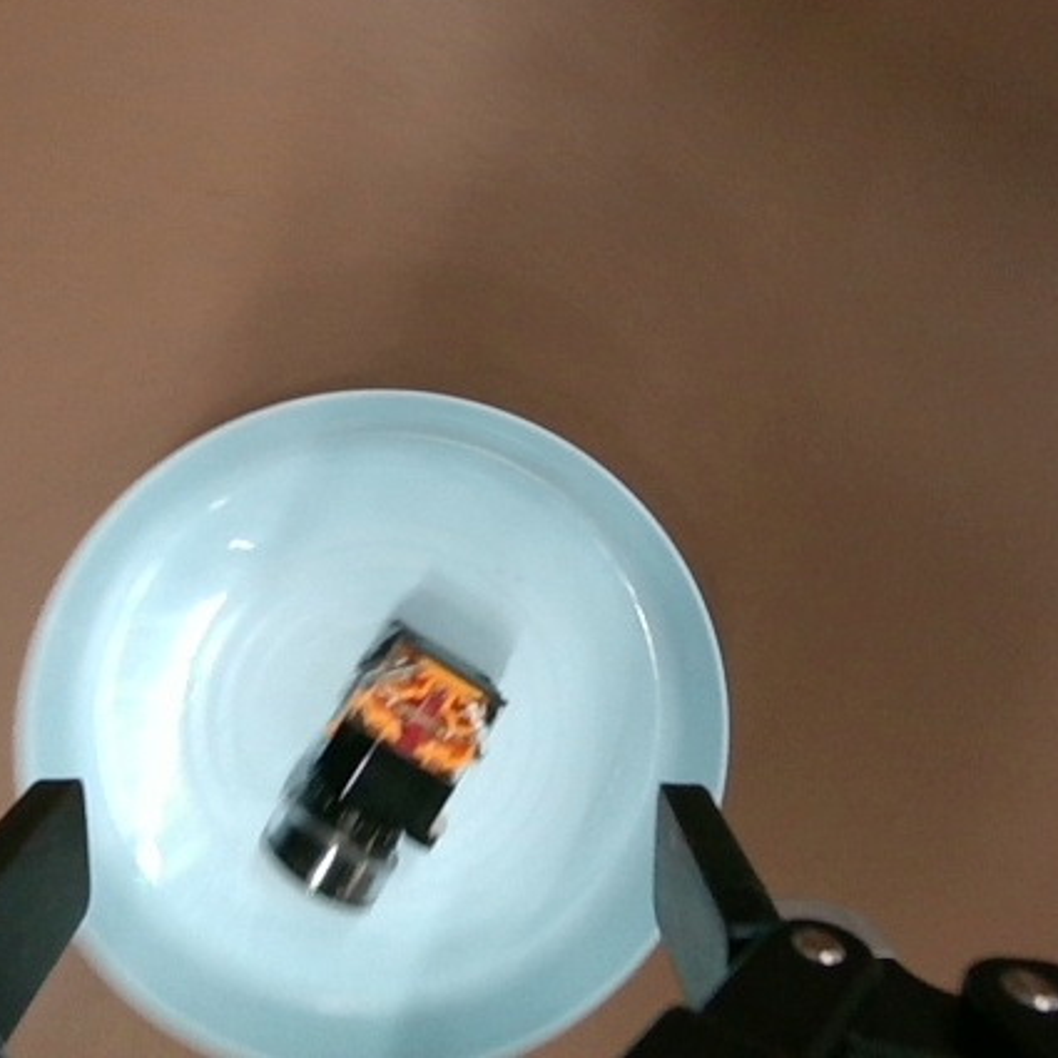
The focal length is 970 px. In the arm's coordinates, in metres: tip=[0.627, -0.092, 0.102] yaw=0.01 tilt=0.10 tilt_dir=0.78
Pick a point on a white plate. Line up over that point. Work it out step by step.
White plate: pixel (212, 616)
Going straight down, the gripper lands at: (371, 719)
Offset right in the picture ≈ -0.042 m
Offset up in the picture ≈ 0.023 m
Picture right, in the arm's axes = (cos(yaw), sin(yaw)) = (cos(0.01), sin(0.01)) = (1.000, 0.010)
Picture up, in the arm's axes = (-sin(yaw), cos(yaw)) = (-0.010, 1.000)
Move = offset right · picture right + offset up · picture up = -0.042 · (1.000, 0.010) + 0.023 · (-0.010, 1.000) = (-0.042, 0.023) m
New position = tip + move = (0.627, -0.092) + (-0.042, 0.023) = (0.585, -0.069) m
Length of the move = √((-0.042)² + 0.023²) = 0.048 m
Lined up already (within 0.02 m)? 0.048 ≥ 0.02, so no
